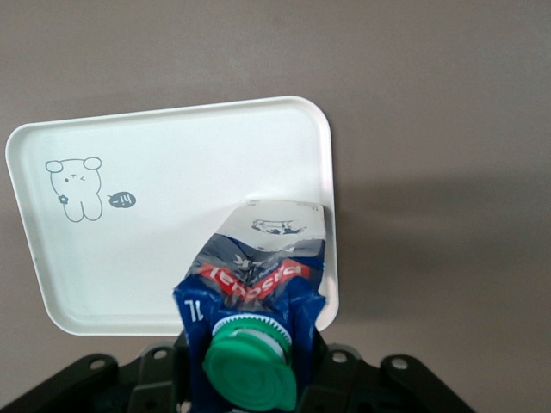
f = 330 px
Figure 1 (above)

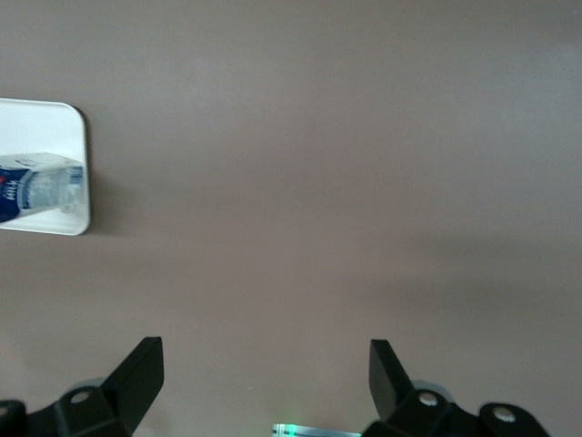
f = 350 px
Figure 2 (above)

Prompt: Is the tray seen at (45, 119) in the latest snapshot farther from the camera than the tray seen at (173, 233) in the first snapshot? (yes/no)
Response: yes

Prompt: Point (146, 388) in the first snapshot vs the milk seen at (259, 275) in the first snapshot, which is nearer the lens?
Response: point (146, 388) in the first snapshot

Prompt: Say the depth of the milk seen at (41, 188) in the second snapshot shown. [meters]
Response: 0.517

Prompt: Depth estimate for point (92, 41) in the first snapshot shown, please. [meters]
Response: 0.296

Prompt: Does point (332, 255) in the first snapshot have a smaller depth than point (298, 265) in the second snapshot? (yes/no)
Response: yes

